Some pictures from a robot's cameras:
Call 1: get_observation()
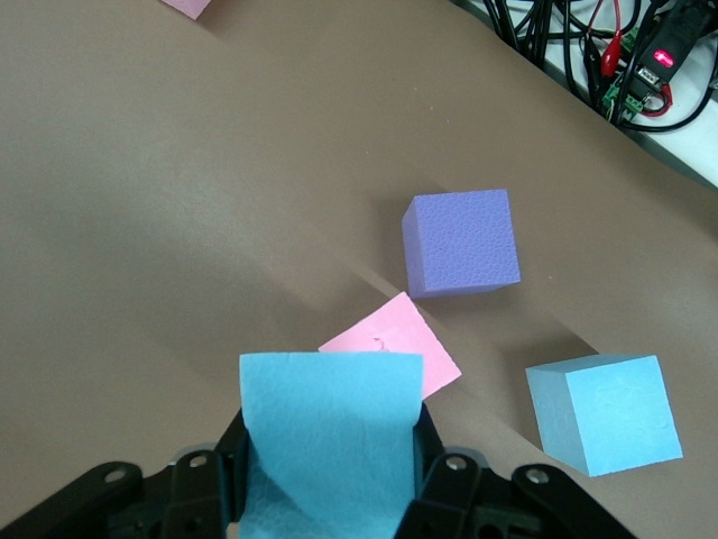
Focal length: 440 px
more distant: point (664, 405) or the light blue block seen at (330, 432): point (664, 405)
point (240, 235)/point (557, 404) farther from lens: point (240, 235)
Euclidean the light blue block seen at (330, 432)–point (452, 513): 5.3cm
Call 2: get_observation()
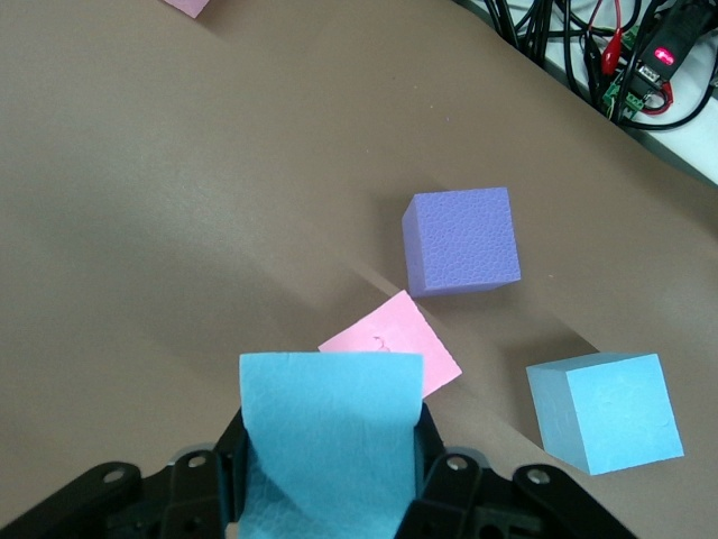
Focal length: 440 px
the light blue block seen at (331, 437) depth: 13.3cm
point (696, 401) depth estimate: 31.8cm
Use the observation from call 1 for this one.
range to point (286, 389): 13.3cm
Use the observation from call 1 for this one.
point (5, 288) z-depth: 31.1cm
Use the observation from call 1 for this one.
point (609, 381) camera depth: 26.1cm
